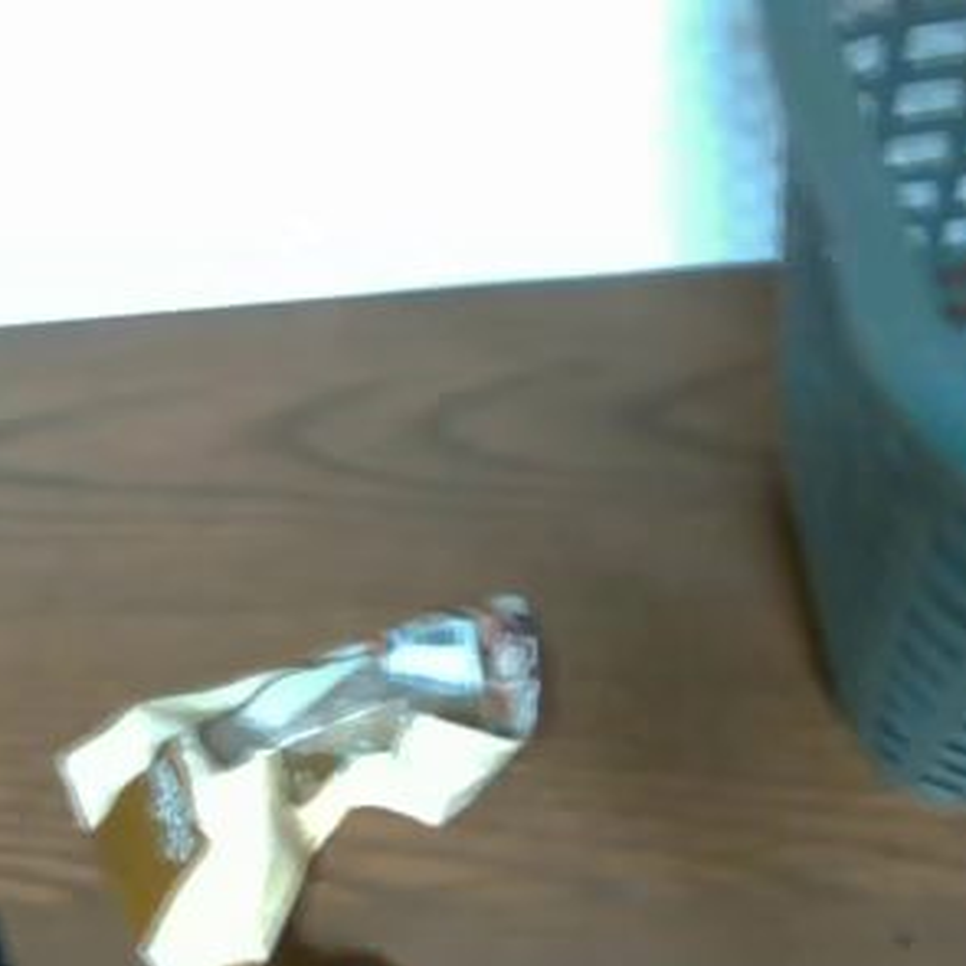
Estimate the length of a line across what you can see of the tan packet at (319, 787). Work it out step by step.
Physical size ≈ 20.2 cm
Edge pixels: (108, 883), (538, 689)
Apparent size = sqrt((538 - 108)^2 + (883 - 689)^2) = 472 px
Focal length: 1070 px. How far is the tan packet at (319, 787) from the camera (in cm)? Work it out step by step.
Depth = focal length * physical size / apparent size = 1070 * 20.2 / 472 = 45.8 cm
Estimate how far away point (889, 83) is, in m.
0.403
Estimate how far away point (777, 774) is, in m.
0.453
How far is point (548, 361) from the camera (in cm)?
58.0
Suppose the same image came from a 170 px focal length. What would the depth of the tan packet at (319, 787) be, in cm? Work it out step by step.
Depth = focal length * physical size / apparent size = 170 * 20.2 / 472 = 7.3 cm
